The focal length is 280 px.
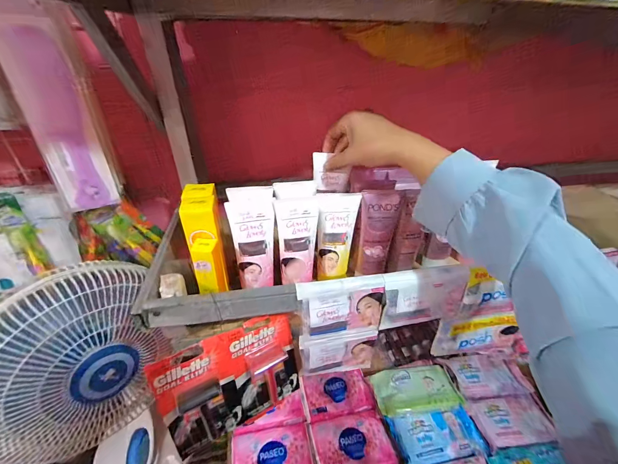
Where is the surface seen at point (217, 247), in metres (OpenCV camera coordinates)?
(-0.115, 0.019, 0.354)

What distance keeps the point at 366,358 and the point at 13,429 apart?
20.78 inches

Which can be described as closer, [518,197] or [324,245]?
[518,197]

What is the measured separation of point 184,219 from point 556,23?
35.91 inches

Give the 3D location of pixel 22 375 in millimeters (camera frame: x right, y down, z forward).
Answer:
(-406, 203, 400)

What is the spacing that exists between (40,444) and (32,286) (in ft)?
0.888

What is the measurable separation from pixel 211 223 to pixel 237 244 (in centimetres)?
4.0

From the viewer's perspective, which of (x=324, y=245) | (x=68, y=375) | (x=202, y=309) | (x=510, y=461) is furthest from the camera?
(x=510, y=461)

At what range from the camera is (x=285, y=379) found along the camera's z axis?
15.81 inches

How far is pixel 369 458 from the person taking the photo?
56.4 centimetres

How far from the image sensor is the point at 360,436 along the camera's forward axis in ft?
1.952

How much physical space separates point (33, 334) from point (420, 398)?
71.2 cm

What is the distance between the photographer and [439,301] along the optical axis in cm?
37.7

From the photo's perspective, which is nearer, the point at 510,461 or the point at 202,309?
the point at 202,309

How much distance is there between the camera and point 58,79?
1.111 feet

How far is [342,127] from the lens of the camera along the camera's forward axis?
36.3 centimetres

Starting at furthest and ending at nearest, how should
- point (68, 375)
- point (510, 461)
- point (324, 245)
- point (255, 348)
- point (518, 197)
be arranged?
point (510, 461) > point (68, 375) > point (324, 245) > point (255, 348) > point (518, 197)

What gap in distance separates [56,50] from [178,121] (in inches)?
5.71

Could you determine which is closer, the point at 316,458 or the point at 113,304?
the point at 113,304

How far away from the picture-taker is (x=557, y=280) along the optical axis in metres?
0.234

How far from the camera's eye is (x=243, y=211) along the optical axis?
340 mm

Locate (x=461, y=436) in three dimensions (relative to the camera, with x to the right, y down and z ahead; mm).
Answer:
(316, 425, 587)

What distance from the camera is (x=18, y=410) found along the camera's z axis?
16.19 inches
